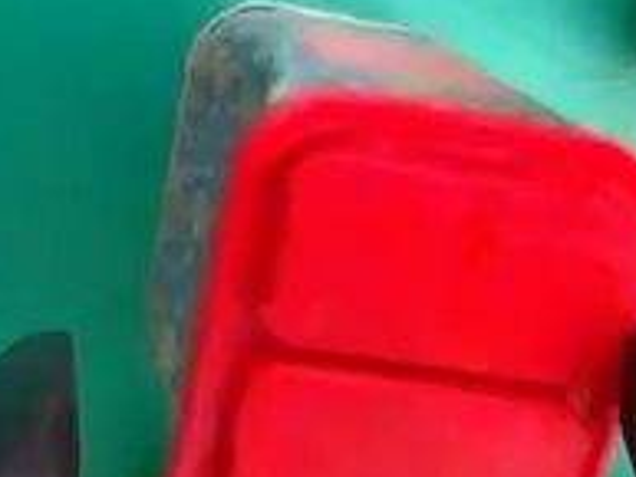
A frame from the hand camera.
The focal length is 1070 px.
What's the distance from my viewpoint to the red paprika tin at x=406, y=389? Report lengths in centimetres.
10.2
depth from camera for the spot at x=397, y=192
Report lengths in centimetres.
9.6
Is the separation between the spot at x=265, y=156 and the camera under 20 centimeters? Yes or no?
yes
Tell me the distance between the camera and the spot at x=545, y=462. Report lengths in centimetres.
10.7
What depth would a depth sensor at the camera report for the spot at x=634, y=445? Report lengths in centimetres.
10.8
